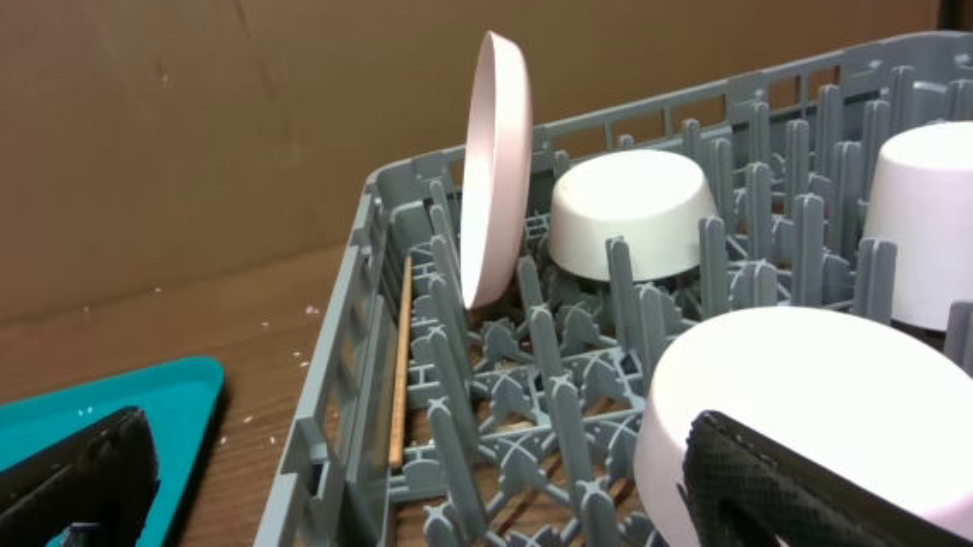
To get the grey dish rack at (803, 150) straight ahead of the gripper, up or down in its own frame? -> down
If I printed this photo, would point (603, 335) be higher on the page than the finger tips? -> Yep
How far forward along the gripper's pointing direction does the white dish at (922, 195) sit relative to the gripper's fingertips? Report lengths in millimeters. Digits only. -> 170
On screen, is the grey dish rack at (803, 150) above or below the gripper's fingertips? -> Above
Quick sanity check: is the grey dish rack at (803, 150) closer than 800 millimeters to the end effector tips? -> Yep
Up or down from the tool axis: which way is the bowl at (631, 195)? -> down
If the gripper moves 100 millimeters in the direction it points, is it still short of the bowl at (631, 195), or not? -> Yep
